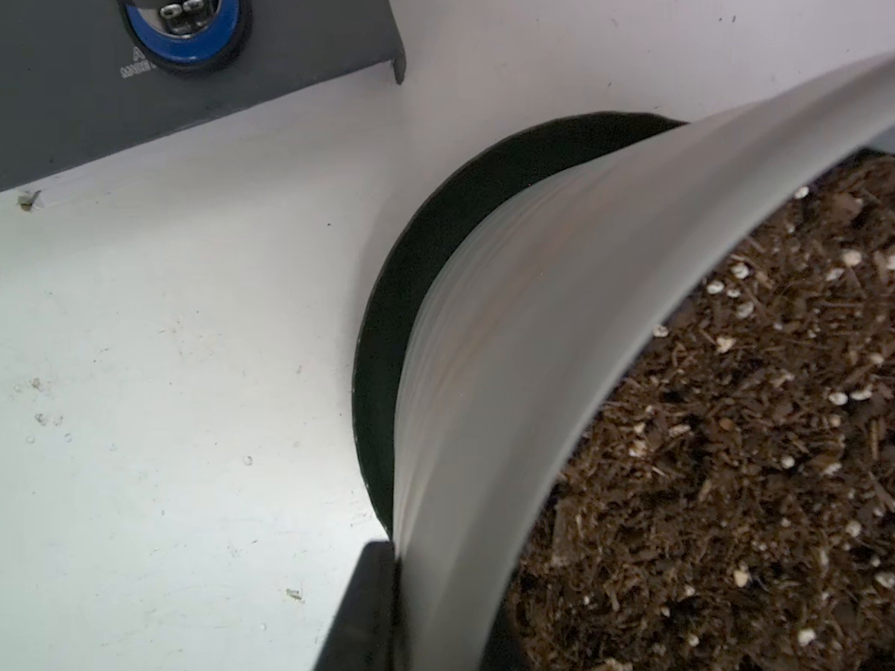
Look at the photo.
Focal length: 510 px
> How far do the fingertips need to slide left or right to match up with the soil at column 836, row 467 in centimetres?
Right 13.5 centimetres
> What advance is still needed to bring the fingertips level with the soil at column 836, row 467 in centimetres?
6.1 centimetres
